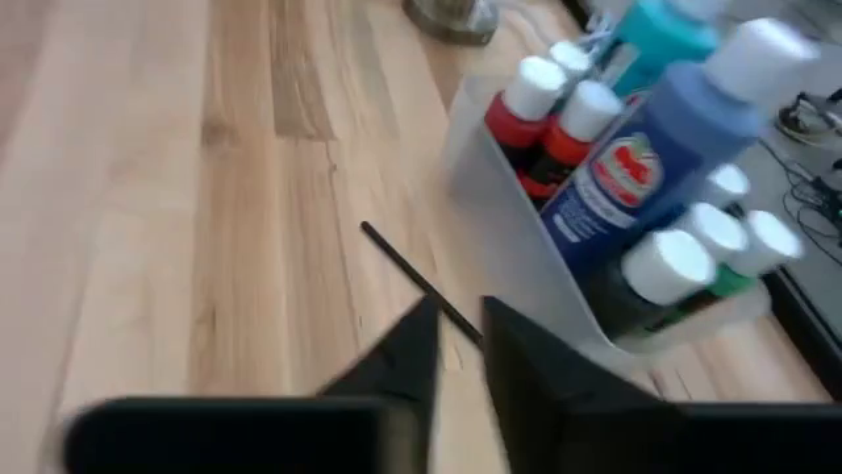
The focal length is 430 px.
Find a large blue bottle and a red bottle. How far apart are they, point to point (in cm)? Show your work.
Large blue bottle: pixel (688, 129), depth ≈ 17.7 cm
Red bottle: pixel (521, 104), depth ≈ 22.7 cm
Gap in the image plane ≈ 6.4 cm
Depth gap = 22.7 - 17.7 = 5.0 cm
Total distance = √(gap in the image plane² + depth gap²) = √(6.4² + 5.0²) = 8.1 cm
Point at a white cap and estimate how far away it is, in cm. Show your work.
Pixel: (667, 267)
Edges: (631, 287), (701, 246)
Size in pixels = √((701 - 631)² + (287 - 246)²) = 81 px
Actual size ≈ 3.3 cm
Distance from the camera = focal length · actual size / size in pixels = 430 · 3.3 / 81 = 17.5 cm
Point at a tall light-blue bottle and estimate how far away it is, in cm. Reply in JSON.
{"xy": [665, 33], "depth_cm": 21.3}
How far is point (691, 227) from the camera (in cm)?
19.3
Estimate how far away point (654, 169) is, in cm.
19.4
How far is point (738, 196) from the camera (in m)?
0.22
